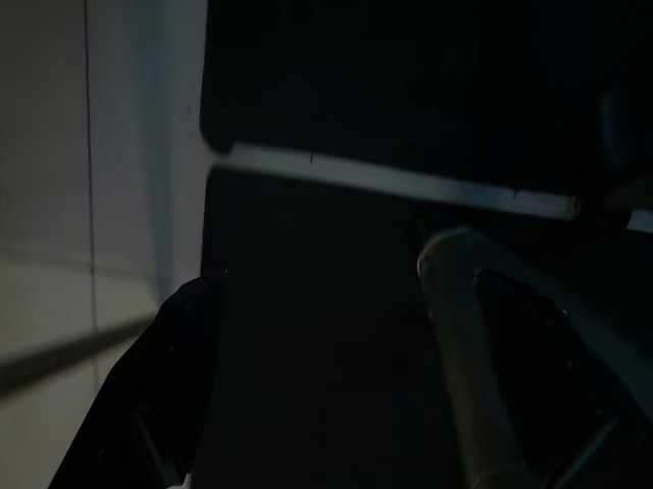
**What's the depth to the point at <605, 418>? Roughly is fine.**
0.07 metres

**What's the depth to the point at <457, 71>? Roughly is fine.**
0.50 metres

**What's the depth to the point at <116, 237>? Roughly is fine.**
0.64 metres

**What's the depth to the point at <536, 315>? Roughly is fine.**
0.08 metres

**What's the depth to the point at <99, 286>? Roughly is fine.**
0.66 metres

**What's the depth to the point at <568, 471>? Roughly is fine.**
0.07 metres

